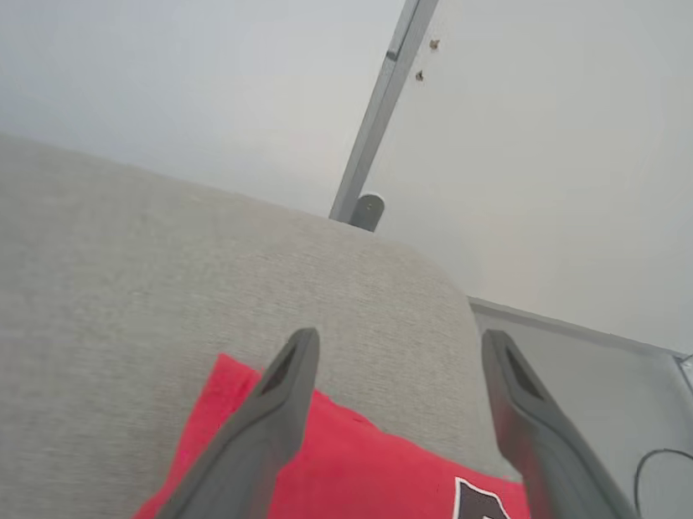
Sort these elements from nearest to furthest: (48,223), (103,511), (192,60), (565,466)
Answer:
(565,466), (103,511), (48,223), (192,60)

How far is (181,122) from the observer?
0.527 m

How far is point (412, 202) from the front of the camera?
28.01 inches

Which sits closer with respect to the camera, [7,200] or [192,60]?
[7,200]

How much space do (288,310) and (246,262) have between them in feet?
0.174

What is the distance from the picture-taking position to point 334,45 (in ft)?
1.541

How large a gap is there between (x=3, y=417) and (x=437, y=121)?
0.550m

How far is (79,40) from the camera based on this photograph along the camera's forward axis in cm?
45.0

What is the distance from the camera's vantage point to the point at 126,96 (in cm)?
49.8

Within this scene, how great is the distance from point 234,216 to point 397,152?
34.7cm

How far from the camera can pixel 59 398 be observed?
0.225 metres

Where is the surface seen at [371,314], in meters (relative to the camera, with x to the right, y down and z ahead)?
(0.021, 0.046, 0.343)

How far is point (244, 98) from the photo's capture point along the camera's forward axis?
51.2 centimetres

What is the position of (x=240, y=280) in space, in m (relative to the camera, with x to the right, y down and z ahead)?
(-0.078, 0.016, 0.318)

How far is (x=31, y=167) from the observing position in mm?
324

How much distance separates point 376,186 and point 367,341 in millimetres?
405

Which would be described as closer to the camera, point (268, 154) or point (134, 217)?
point (134, 217)

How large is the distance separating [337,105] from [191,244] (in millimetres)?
290

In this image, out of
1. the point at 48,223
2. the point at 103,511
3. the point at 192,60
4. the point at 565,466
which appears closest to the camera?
the point at 565,466

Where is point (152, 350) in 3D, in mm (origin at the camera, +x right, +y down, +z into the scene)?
(-115, 55, 259)

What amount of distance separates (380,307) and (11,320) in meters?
0.239

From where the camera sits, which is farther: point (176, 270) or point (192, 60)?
point (192, 60)

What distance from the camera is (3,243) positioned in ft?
0.890
